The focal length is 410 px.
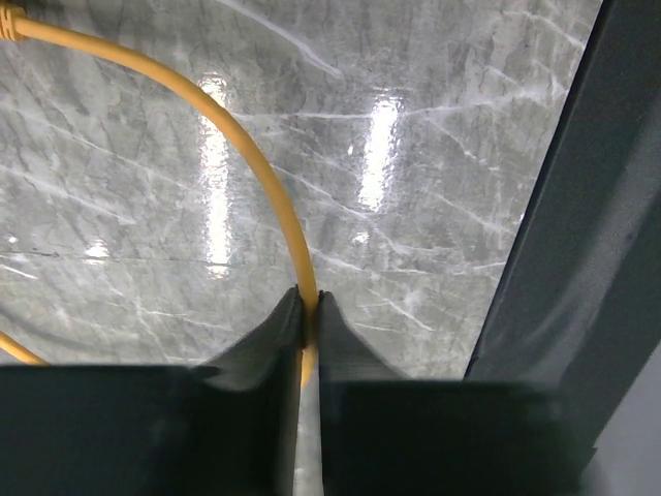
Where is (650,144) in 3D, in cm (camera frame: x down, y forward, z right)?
(-5.1, 19.3, 15.5)

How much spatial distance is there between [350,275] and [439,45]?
11.7 cm

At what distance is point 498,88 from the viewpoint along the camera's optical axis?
17.7cm

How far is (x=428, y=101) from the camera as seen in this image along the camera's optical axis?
0.583 feet

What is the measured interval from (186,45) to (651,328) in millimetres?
305

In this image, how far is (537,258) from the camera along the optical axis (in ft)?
0.728

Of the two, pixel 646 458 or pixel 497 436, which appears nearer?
pixel 497 436

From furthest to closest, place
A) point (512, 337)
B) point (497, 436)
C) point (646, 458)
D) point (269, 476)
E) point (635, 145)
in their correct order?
point (646, 458)
point (512, 337)
point (635, 145)
point (269, 476)
point (497, 436)

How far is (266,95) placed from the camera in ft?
0.562

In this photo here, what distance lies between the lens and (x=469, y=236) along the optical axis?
0.700 feet

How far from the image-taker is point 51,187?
0.183 m

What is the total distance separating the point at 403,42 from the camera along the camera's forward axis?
0.542 feet

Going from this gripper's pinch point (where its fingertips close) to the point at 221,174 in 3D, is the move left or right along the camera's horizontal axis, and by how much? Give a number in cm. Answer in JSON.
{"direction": "left", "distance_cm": 4.4}

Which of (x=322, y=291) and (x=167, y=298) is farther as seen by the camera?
(x=167, y=298)

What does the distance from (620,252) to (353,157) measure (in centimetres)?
16.1

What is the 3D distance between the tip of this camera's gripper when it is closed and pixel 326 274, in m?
0.069

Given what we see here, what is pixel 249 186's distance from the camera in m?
0.191

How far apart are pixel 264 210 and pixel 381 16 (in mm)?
98

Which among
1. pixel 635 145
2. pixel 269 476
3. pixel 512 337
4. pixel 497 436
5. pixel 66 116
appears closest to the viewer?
pixel 497 436

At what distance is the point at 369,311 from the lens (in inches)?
9.19

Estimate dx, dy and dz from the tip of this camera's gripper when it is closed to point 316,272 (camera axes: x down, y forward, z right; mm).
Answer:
(-6, 68, -1)

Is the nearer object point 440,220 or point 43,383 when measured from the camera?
point 43,383

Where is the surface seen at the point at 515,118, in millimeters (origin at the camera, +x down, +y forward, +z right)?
(-61, 184, 86)

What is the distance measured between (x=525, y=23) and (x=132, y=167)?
18.0 cm

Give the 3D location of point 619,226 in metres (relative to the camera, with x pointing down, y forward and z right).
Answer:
(-0.013, 0.214, 0.155)

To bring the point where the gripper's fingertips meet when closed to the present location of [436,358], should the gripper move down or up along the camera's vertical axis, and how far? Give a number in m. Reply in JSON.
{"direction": "down", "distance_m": 0.051}

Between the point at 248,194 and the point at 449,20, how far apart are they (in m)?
0.114
